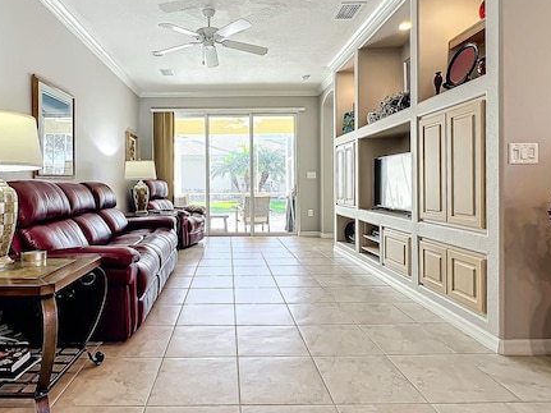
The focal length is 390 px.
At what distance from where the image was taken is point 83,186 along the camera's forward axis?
155 inches

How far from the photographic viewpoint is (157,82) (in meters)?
6.74

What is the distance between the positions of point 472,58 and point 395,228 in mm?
1744

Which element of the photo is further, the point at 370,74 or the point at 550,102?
the point at 370,74

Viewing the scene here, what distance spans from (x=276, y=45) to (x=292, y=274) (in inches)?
118

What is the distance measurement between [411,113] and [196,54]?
122 inches

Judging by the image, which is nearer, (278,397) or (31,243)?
(278,397)

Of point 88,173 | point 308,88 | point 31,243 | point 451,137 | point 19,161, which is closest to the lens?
point 19,161

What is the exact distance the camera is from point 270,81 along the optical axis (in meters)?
7.02

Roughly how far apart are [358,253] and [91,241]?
334 cm

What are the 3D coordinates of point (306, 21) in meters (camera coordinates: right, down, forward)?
(0.33, -2.10, 4.39)

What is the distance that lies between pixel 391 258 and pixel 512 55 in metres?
2.32

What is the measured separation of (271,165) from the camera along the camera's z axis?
795 centimetres

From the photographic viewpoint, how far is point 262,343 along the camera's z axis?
2613mm

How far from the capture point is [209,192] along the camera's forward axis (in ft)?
25.7

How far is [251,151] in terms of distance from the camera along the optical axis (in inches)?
307

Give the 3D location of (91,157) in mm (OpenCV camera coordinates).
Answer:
(-2401, -631, 4790)

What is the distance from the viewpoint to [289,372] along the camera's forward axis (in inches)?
87.6

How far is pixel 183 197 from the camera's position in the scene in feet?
25.6

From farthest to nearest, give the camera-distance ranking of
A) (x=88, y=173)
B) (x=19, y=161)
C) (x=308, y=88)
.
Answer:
(x=308, y=88) > (x=88, y=173) > (x=19, y=161)

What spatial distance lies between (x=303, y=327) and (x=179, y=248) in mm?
3798

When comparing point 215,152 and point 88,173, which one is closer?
point 88,173

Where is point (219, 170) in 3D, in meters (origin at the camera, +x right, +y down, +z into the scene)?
(-1.17, -0.73, 7.79)
